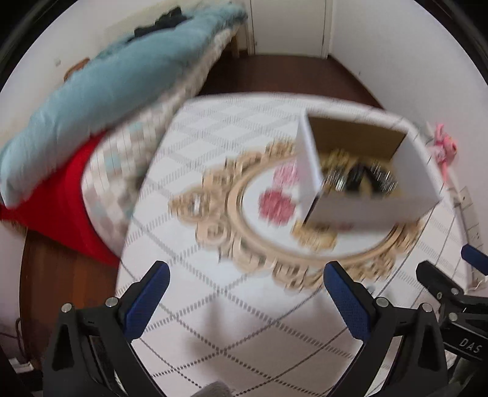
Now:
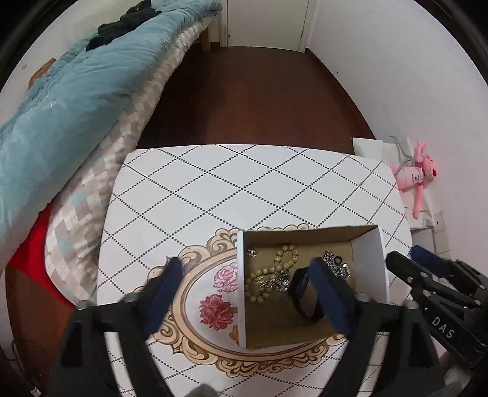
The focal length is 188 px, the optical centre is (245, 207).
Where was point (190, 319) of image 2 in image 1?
[247, 213]
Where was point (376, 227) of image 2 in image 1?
[406, 133]
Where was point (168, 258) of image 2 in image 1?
[227, 159]
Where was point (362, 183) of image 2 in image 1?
hidden
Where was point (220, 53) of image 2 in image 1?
[249, 59]
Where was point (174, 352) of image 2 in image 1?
[220, 260]
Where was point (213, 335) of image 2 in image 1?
[272, 231]
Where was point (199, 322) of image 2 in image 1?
[256, 217]
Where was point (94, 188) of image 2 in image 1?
[150, 123]
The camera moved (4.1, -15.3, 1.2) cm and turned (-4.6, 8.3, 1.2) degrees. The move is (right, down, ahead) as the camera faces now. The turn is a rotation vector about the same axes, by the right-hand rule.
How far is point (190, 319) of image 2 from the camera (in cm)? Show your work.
In image 1: (247, 213)
Lens distortion: too large to triangulate
Estimated depth ≈ 20.3 cm
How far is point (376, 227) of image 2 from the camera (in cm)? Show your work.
In image 1: (406, 133)
Lens distortion: too large to triangulate
Estimated depth ≈ 19.2 cm
